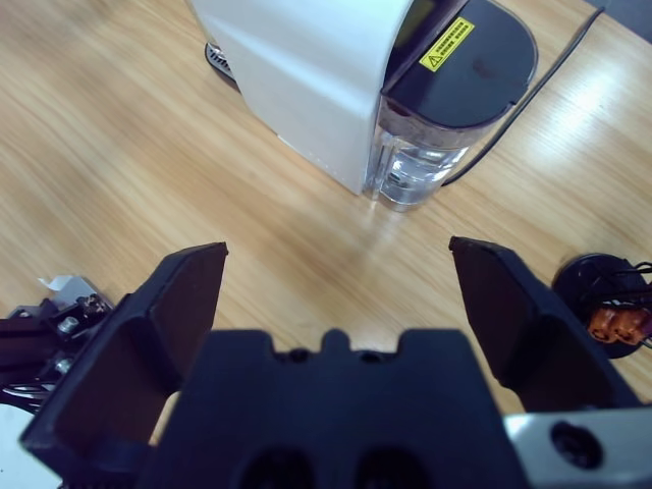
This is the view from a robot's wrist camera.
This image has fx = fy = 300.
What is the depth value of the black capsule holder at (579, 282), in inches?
12.5
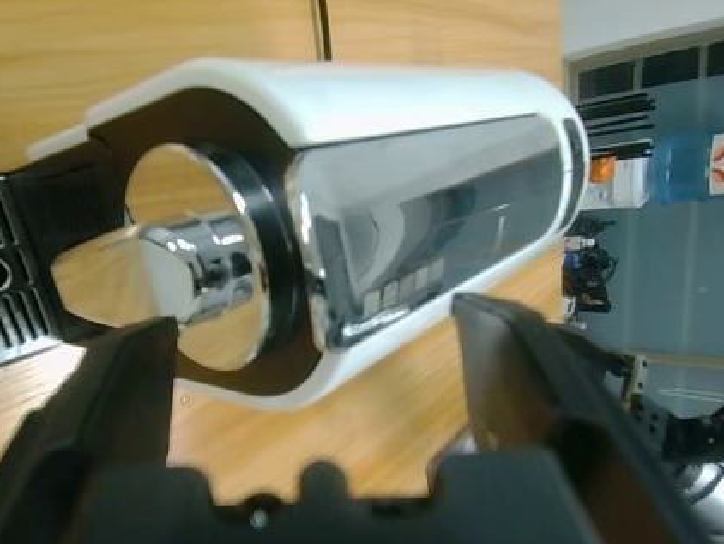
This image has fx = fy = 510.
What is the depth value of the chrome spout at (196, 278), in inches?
5.2
